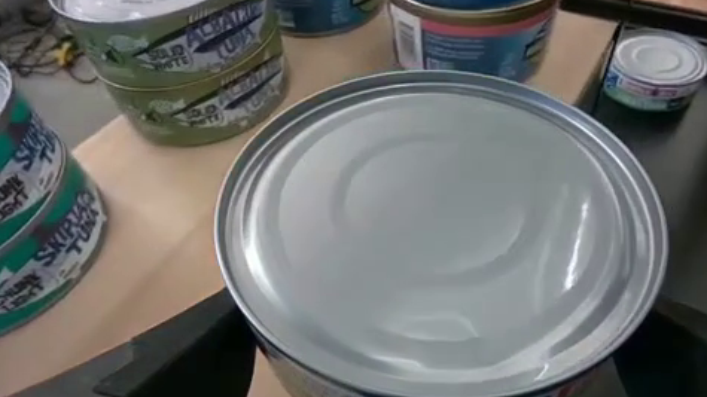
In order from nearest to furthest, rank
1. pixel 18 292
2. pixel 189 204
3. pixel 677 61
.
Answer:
pixel 18 292 → pixel 189 204 → pixel 677 61

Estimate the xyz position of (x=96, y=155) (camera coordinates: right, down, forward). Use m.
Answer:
(-0.119, -0.020, 0.233)

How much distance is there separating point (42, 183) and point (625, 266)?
0.175 m

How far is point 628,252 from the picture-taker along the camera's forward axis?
0.082 m

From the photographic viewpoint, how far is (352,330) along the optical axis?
7.9 centimetres

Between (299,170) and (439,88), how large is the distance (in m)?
0.039

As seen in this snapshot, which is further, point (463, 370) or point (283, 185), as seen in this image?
point (283, 185)

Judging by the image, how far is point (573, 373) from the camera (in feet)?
0.231

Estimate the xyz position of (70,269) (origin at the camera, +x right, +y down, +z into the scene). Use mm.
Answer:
(-102, 26, 182)

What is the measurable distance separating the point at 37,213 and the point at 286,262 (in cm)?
12.1

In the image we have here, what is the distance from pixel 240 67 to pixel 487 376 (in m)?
0.175

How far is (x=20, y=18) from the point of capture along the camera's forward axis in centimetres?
256.9

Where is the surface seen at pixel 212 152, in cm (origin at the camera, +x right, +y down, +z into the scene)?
(-6.3, -2.1, 22.5)

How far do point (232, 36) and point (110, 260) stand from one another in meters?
0.101

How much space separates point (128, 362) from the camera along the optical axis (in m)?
0.069

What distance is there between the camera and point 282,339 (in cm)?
7.8

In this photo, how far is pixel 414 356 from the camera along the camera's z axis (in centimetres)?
7.5

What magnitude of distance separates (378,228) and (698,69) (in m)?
0.437

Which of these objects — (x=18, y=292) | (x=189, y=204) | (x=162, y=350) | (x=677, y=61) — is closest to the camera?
(x=162, y=350)

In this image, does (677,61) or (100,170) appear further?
(677,61)

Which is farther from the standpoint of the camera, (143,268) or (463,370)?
(143,268)

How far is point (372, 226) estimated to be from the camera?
0.297 feet

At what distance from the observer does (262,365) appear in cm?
15.7
